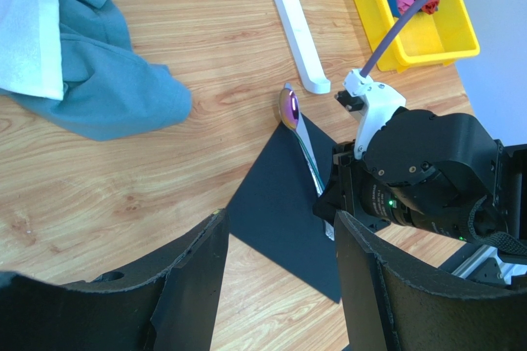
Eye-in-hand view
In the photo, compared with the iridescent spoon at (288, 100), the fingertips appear lower.
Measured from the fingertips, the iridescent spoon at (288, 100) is 0.285 m away.
